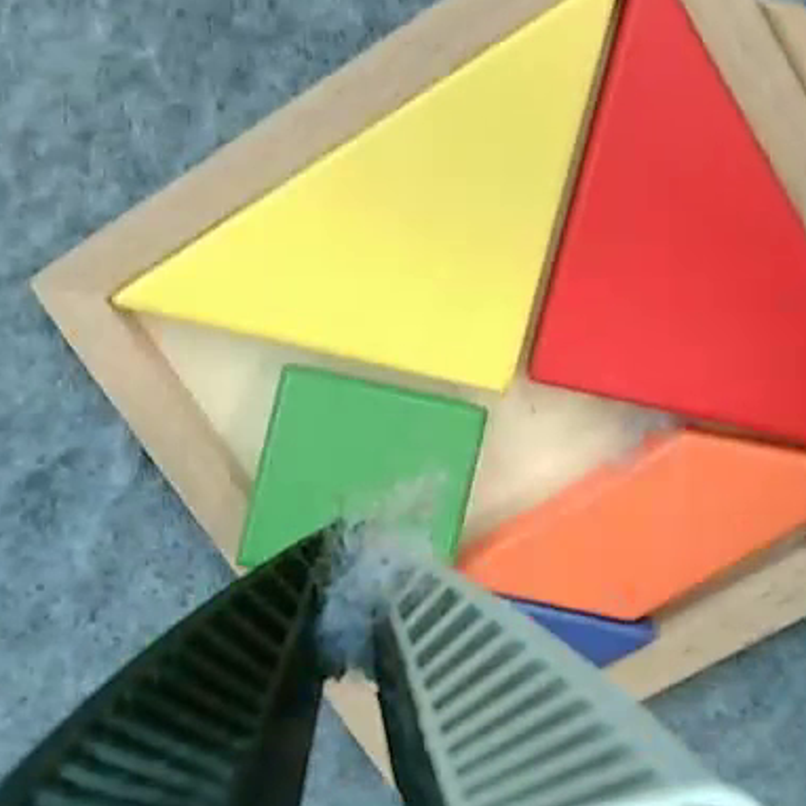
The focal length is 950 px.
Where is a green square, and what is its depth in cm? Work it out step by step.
Pixel: (349, 439)
Endpoints: (260, 462), (462, 508)
Apparent size = sqrt((462 - 260)^2 + (508 - 462)^2) = 207 px
Actual size ≈ 3.5 cm
Distance = focal length * actual size / apparent size = 950 * 3.5 / 207 = 16.1 cm
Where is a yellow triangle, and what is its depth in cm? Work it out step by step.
Pixel: (395, 256)
Endpoints: (362, 133), (514, 366)
Apparent size = sqrt((514 - 362)^2 + (366 - 133)^2) = 278 px
Actual size ≈ 4.4 cm
Distance = focal length * actual size / apparent size = 950 * 4.4 / 278 = 15.0 cm
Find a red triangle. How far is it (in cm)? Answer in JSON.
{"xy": [691, 302], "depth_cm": 15.2}
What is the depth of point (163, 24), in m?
0.155
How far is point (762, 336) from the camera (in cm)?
15.3
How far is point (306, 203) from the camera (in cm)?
15.2
